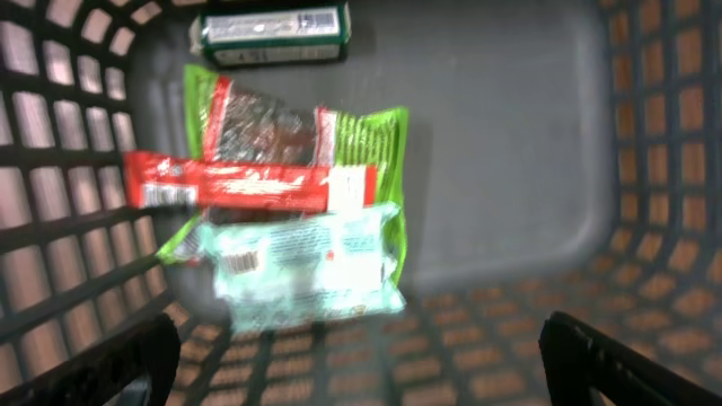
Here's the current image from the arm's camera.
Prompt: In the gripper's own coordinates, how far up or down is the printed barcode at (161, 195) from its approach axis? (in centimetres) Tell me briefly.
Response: You'd move 2.3 centimetres down.

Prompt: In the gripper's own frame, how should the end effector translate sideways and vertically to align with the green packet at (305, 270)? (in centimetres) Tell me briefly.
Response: Shift 3.7 centimetres left and 7.3 centimetres down.

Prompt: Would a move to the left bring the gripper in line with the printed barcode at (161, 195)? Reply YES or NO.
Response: YES

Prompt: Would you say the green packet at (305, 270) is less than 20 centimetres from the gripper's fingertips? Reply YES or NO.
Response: YES

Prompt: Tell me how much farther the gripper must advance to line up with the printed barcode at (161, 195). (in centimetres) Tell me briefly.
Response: 13.5 centimetres.

